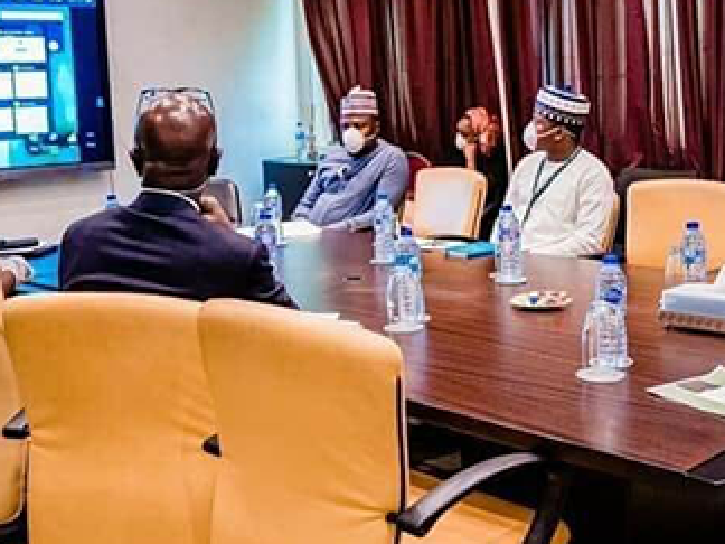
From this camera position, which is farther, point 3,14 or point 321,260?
point 3,14

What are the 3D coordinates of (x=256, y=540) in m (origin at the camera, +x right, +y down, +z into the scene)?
(-0.18, 0.45, 1.82)

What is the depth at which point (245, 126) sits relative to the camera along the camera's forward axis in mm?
6466

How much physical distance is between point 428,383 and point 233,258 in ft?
1.56

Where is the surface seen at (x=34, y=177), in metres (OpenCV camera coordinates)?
(-1.67, -0.49, 5.67)

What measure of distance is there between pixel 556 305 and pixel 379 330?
465mm

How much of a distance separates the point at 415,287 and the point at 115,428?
0.81 meters

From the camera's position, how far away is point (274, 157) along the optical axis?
6664 millimetres

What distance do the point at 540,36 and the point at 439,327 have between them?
123 inches

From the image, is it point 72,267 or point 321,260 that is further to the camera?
point 321,260

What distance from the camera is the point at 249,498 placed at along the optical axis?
1828 mm

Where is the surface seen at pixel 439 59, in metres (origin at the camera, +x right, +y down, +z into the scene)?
(0.43, -1.18, 5.76)

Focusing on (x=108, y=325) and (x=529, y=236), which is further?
(x=529, y=236)

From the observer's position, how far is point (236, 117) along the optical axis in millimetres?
6413

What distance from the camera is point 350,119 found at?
4.72m

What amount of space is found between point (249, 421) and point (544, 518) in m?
0.54

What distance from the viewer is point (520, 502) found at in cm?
226

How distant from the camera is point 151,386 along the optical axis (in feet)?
6.74

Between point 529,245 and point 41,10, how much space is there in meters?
2.91

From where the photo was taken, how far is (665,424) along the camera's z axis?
5.75 ft

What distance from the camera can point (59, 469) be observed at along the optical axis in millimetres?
2143

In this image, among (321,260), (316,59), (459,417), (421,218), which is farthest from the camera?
(316,59)

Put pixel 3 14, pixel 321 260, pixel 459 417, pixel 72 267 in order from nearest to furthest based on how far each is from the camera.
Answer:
pixel 459 417 → pixel 72 267 → pixel 321 260 → pixel 3 14
